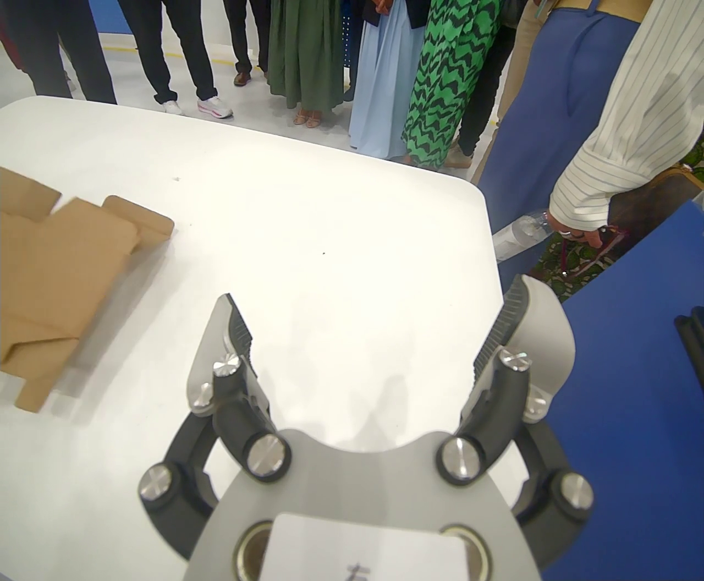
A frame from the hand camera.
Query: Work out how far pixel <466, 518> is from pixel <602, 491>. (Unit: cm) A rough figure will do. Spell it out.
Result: thirty-four centimetres
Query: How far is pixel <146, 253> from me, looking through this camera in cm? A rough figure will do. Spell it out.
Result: twenty-nine centimetres
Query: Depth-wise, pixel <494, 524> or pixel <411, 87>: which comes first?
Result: pixel <494, 524>
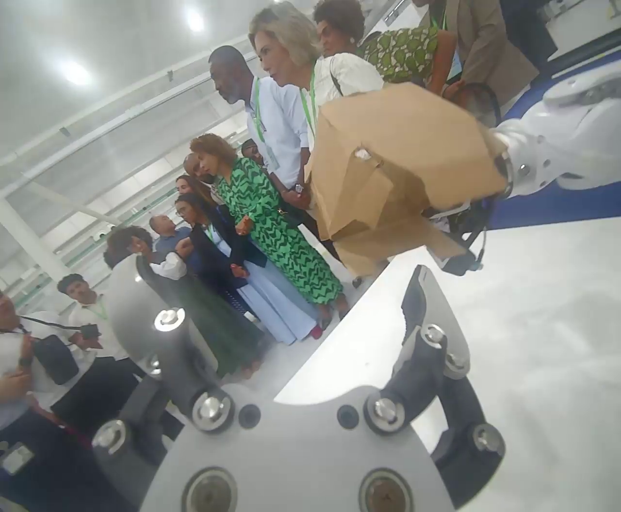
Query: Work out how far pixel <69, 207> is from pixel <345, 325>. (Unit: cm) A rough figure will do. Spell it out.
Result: five hundred twenty-one centimetres
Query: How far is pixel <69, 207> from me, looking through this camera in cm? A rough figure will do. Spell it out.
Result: three hundred seventy-two centimetres
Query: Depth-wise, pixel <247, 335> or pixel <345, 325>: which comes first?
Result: pixel <345, 325>
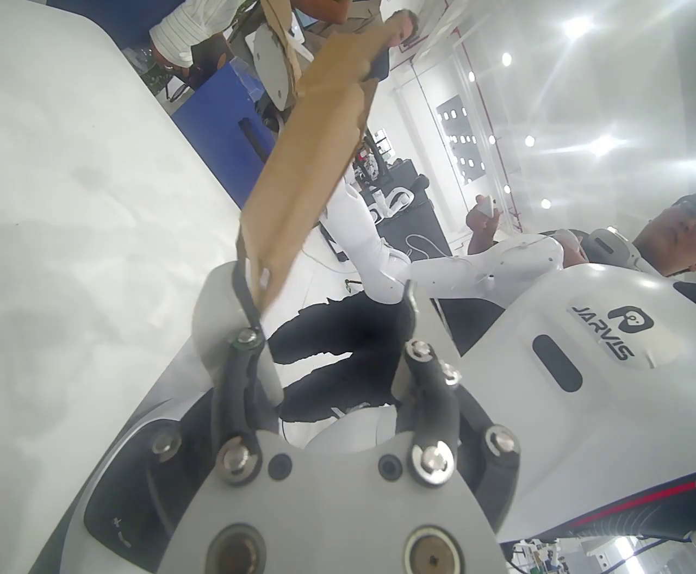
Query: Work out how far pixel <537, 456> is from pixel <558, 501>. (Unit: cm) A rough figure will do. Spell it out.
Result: five centimetres
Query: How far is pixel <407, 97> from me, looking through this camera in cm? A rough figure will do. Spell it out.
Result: six hundred two centimetres
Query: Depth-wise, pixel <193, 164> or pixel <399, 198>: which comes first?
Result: pixel <193, 164>
